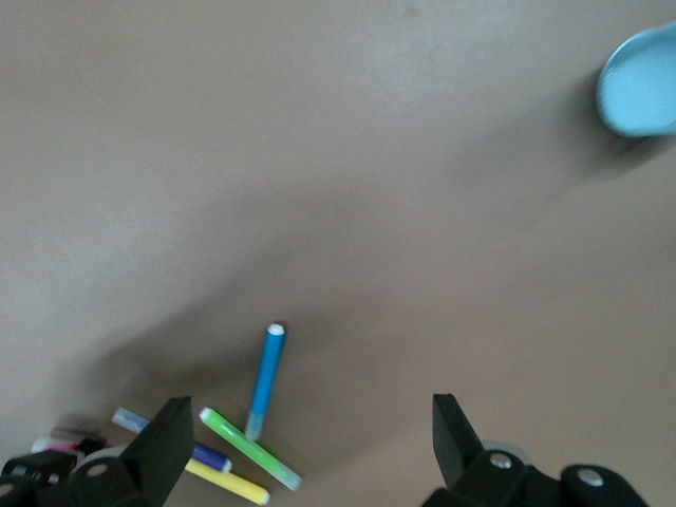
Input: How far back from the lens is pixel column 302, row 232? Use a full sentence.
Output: As far as I can tell, pixel column 302, row 232 is 37.8 centimeters from the camera.
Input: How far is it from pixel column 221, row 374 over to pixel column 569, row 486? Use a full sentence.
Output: The distance separating pixel column 221, row 374 and pixel column 569, row 486 is roughly 37.7 centimeters.
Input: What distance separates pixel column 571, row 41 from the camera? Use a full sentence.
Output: From the viewpoint of this photo, pixel column 571, row 41 is 33.1 centimeters away.
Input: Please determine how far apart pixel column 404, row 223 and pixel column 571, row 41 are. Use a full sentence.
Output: Pixel column 404, row 223 and pixel column 571, row 41 are 20.1 centimeters apart.
